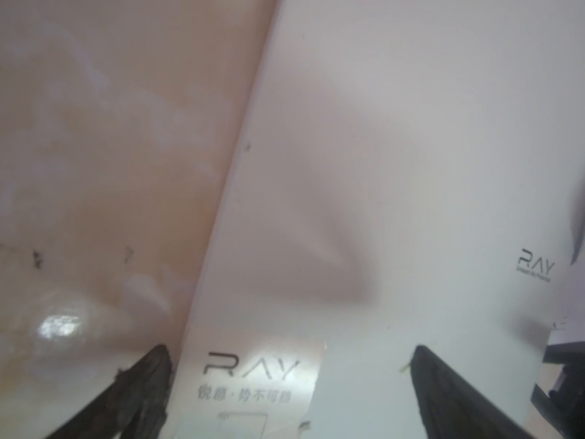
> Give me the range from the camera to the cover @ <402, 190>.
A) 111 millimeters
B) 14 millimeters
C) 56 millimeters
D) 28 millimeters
A
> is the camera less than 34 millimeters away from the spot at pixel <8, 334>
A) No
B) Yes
A
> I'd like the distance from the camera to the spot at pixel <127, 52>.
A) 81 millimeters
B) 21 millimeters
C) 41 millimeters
A
